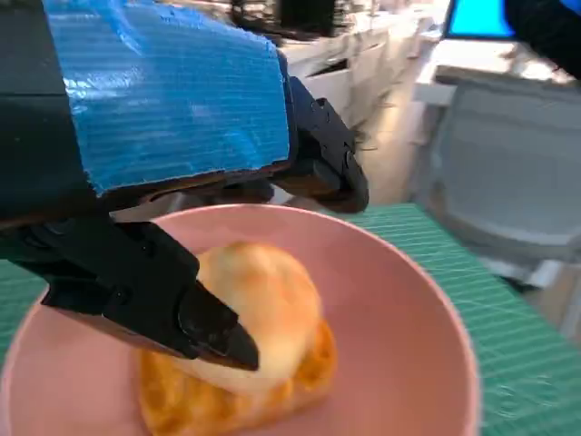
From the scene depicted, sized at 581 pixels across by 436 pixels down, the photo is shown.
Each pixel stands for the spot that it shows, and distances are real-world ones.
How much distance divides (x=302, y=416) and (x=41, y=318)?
147 millimetres

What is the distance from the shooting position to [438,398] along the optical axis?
159 mm

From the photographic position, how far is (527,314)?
31.0cm

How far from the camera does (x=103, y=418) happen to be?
162 mm

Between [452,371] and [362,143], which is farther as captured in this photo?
[362,143]

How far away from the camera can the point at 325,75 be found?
1.527m

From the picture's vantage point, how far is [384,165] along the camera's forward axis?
2.244m

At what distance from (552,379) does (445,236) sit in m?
0.183

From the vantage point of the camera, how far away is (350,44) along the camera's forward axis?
1755 millimetres

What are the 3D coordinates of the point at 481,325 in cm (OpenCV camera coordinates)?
(16.0, 8.8, 29.4)

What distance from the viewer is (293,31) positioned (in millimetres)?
1589

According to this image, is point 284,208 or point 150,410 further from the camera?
point 284,208

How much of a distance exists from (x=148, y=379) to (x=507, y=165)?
35.26 inches

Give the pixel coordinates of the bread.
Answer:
[271, 313]

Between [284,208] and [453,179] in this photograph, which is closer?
[284,208]

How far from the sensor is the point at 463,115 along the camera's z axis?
2.669 ft

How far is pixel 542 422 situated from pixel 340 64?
174.5 cm

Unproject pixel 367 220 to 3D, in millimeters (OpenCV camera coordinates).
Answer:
(93, 0, 426)
